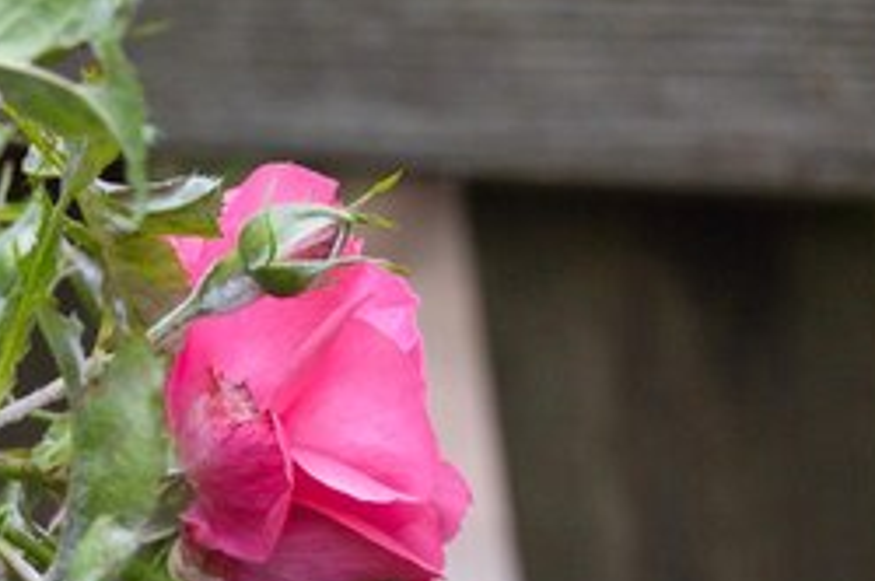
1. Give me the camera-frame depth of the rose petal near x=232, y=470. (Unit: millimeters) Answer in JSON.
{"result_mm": 576}
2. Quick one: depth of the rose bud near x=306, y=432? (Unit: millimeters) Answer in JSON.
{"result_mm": 579}
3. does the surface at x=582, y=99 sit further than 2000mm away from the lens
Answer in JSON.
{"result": false}
